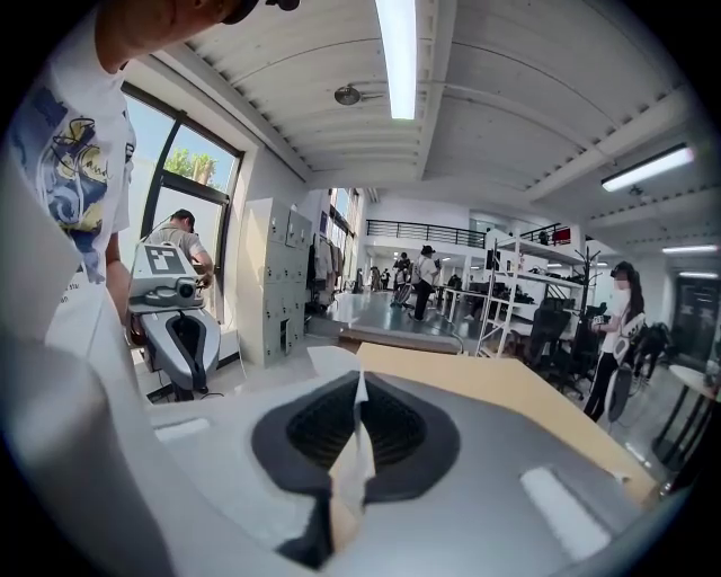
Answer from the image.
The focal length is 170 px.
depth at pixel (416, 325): 10.3 feet
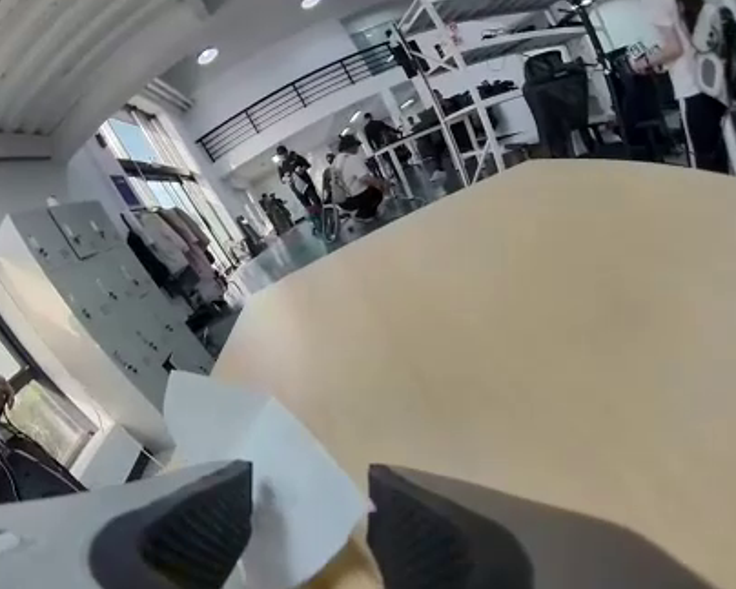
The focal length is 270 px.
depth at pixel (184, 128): 15.5 feet
